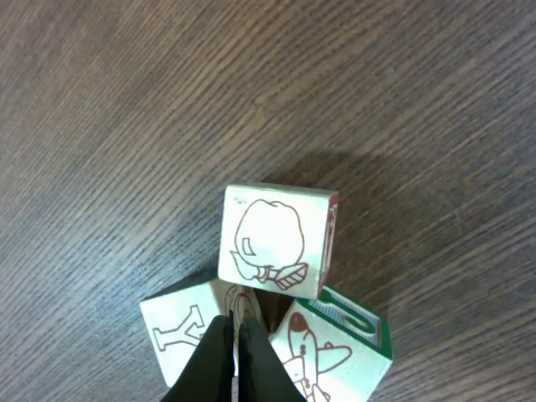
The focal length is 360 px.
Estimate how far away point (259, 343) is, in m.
0.07
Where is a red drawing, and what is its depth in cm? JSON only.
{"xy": [267, 255], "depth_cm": 10.3}
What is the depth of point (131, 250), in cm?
15.7
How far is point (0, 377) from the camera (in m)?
0.19
